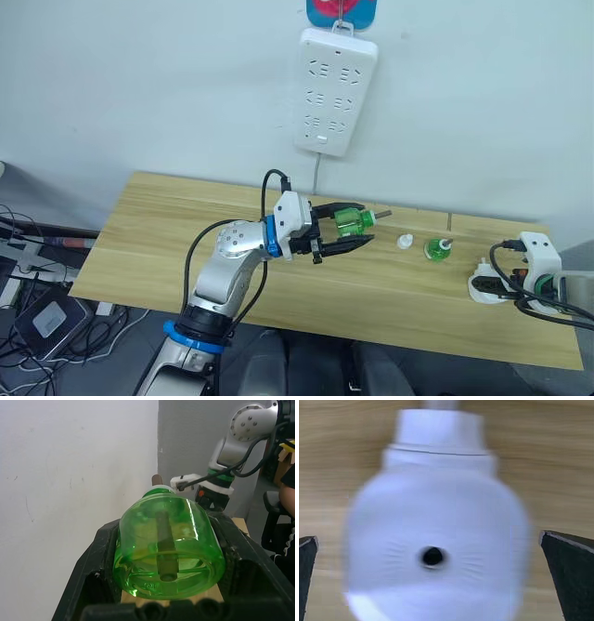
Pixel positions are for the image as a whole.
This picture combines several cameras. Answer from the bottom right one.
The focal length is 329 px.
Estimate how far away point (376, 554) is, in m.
0.099
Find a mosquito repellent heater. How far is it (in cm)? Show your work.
Position in the image: (435, 554)
Endpoints: (355, 495), (522, 507)
Apparent size = sqrt((522 - 355)^2 + (507 - 495)^2) = 167 px
Actual size ≈ 5.1 cm
Distance from the camera = focal length * actual size / apparent size = 329 * 5.1 / 167 = 10.0 cm
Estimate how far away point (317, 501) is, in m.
0.147
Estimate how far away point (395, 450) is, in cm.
11.1
